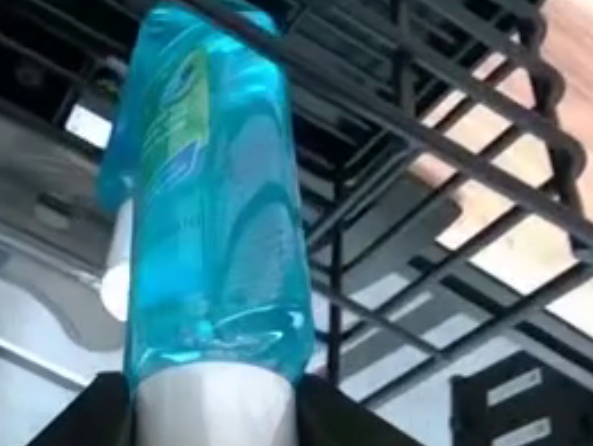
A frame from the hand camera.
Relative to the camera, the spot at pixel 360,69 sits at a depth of 21.3 centimetres.
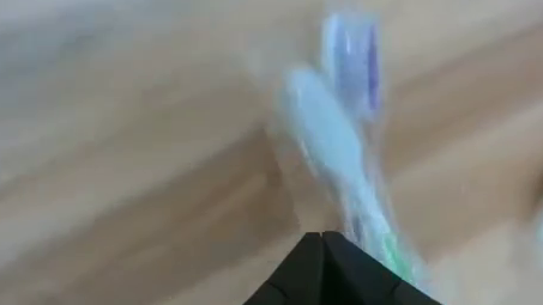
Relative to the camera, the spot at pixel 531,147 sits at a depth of 16.2 centimetres.
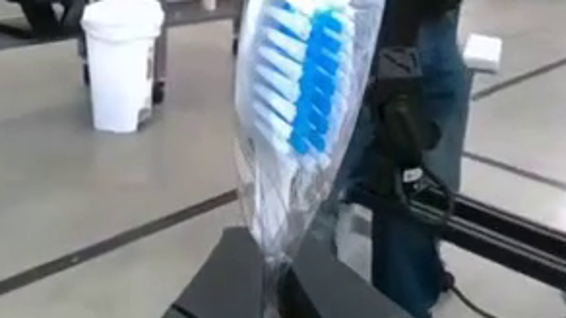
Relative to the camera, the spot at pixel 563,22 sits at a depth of 531.7 centimetres.
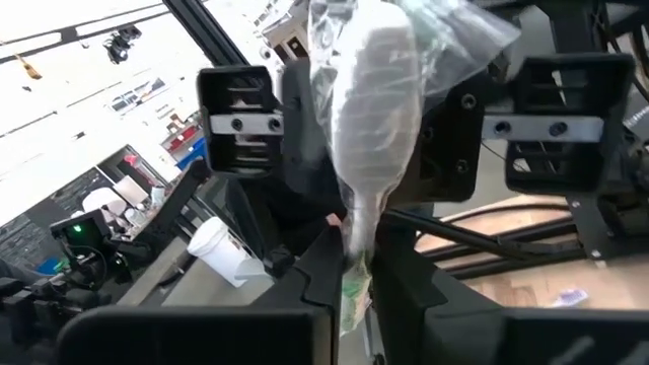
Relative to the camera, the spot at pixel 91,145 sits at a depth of 379.3 centimetres.
